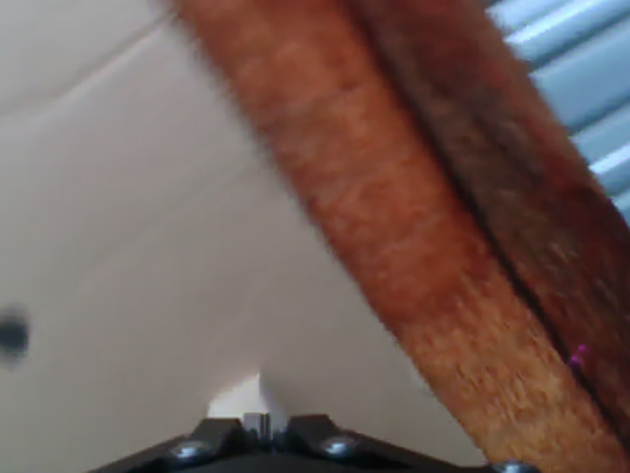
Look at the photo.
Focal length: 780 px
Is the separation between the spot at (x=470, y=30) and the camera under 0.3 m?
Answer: No
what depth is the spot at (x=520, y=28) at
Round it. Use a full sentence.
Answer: The distance from the camera to the spot at (x=520, y=28) is 0.40 m.
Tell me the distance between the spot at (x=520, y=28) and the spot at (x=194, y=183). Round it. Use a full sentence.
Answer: The Euclidean distance from the spot at (x=520, y=28) to the spot at (x=194, y=183) measures 0.18 m.
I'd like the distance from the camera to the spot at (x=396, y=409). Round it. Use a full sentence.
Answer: From the lens, the spot at (x=396, y=409) is about 0.41 m away.
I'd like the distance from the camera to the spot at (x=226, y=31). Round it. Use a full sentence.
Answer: From the look of it, the spot at (x=226, y=31) is 0.39 m from the camera.
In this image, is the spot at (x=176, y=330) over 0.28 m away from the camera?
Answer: Yes
